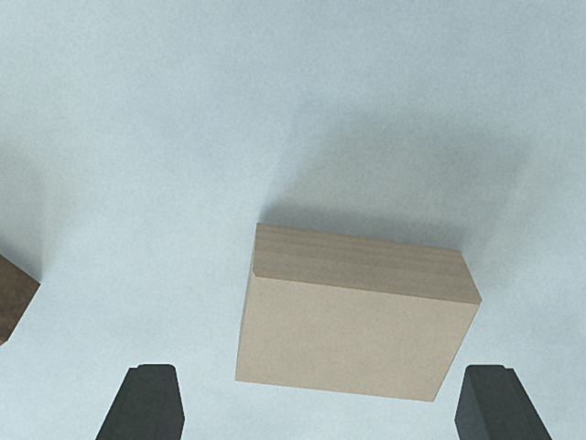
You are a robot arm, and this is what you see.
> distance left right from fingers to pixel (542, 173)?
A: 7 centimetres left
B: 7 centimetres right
B
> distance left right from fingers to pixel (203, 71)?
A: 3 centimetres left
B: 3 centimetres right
A
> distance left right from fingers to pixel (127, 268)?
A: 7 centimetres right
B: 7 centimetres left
B
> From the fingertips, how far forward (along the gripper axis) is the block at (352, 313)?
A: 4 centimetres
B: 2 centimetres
A
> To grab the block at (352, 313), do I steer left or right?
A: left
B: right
B
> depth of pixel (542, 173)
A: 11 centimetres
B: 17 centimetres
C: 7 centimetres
B
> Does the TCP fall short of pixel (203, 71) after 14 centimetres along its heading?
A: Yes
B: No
B
